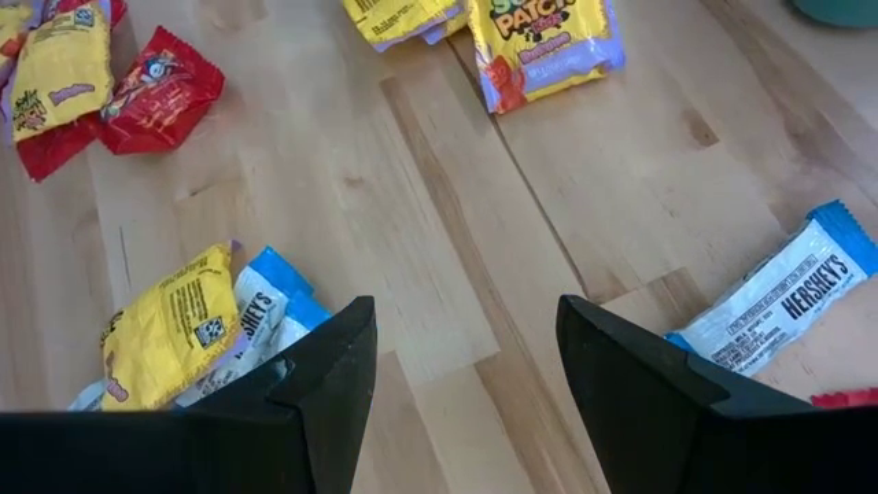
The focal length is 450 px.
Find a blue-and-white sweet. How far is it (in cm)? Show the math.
Pixel: (782, 294)
Endpoints: (756, 269), (806, 329)
Size in pixels = √((806 − 756)² + (329 − 269)²) = 78 px
Real size ≈ 2.8 cm
Depth = focal length × real size / size in pixels = 450 × 2.8 / 78 = 16.2 cm
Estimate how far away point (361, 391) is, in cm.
8.6
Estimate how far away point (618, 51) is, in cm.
21.2
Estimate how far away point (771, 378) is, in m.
0.17
